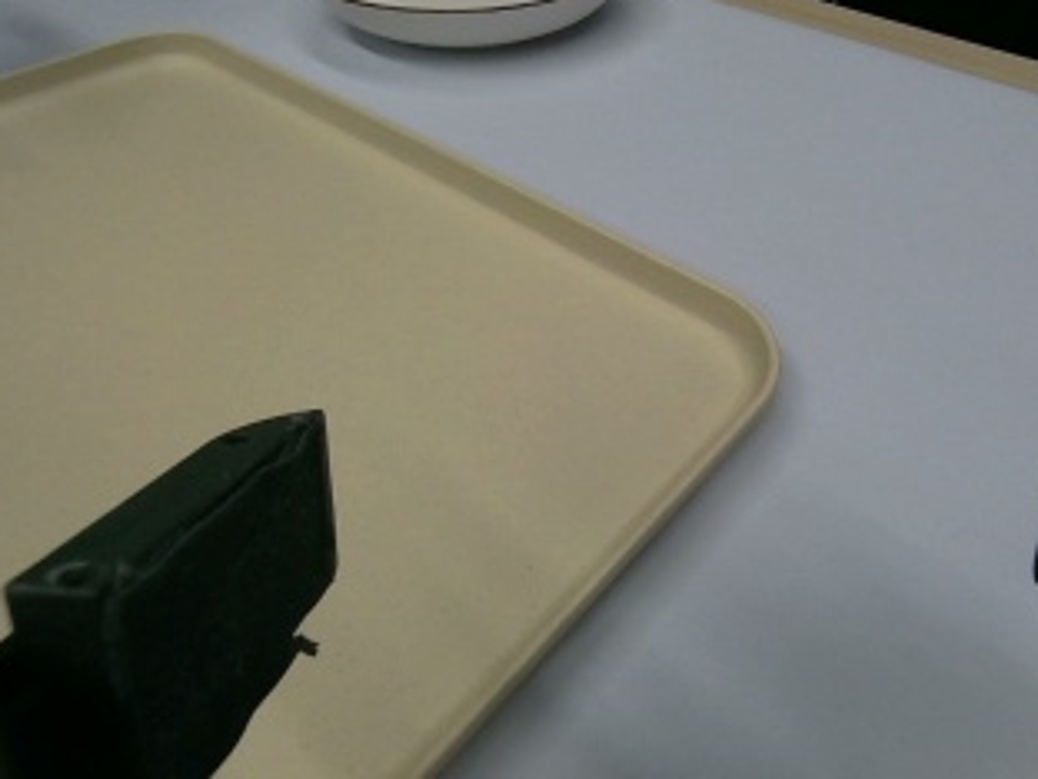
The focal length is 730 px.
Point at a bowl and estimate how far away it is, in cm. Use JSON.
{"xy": [427, 21], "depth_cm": 35.2}
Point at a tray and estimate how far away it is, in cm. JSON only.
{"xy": [207, 258], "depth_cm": 26.1}
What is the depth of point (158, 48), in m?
0.369
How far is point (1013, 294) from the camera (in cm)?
25.4
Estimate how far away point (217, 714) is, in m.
0.067
